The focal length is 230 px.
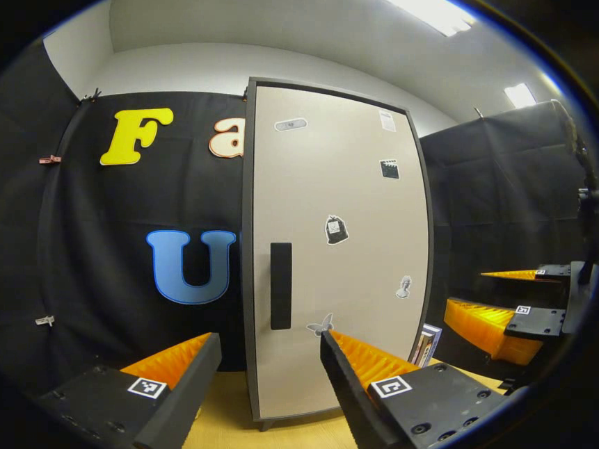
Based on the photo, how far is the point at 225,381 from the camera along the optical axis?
604 millimetres

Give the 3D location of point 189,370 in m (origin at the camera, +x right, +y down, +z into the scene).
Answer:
(-0.052, 0.085, 0.079)

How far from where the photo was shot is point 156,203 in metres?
0.67

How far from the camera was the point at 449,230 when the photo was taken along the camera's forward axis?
104.3cm

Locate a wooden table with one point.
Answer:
(243, 442)

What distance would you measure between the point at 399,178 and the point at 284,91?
29.6cm

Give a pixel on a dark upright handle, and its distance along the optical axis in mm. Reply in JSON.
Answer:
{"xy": [281, 286], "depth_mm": 295}

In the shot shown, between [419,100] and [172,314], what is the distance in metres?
2.77

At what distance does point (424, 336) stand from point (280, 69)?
162.6 centimetres

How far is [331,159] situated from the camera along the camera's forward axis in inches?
14.38

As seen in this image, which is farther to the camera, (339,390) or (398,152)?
(398,152)

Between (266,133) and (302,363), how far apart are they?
46.0 cm

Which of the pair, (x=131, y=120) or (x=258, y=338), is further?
(x=131, y=120)

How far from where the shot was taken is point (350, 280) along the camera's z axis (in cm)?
35.1

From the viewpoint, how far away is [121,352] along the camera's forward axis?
0.53m

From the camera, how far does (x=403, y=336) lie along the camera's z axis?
37.4 cm

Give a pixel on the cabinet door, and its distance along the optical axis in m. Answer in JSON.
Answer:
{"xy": [337, 254], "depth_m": 0.349}

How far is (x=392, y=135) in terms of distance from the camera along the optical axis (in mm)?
404

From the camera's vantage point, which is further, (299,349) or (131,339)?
(131,339)

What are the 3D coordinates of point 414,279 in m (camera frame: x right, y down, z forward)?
(0.230, 0.118, 0.384)
